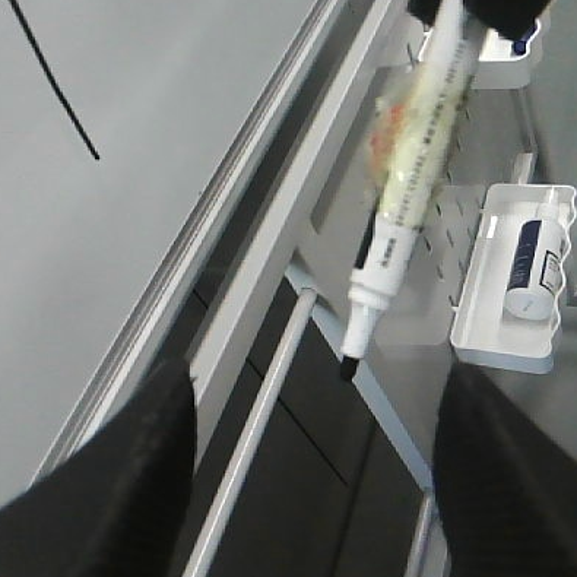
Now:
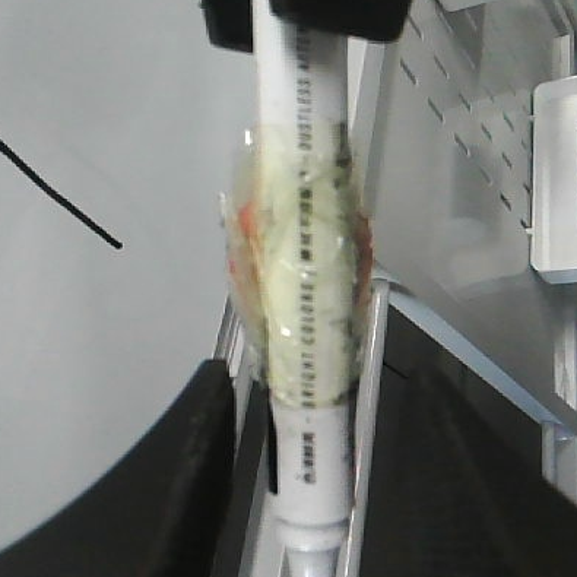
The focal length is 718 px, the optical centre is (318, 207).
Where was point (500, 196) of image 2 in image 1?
[437, 268]
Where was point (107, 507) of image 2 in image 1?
on the gripper
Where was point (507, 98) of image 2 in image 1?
[464, 189]
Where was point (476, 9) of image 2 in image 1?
hidden
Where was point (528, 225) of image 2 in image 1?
[455, 303]
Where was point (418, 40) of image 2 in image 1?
hidden
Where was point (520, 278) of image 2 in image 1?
[437, 350]
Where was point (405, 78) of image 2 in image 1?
hidden
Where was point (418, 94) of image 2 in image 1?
hidden
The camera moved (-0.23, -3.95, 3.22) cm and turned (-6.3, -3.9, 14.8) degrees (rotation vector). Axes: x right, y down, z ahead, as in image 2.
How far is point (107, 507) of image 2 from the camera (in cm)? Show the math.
Match in image 1: it moves with the camera, so can't triangulate
Estimated depth ≈ 7.3 cm
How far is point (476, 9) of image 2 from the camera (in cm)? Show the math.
Match in image 1: hidden, so can't triangulate
Estimated depth ≈ 58.5 cm
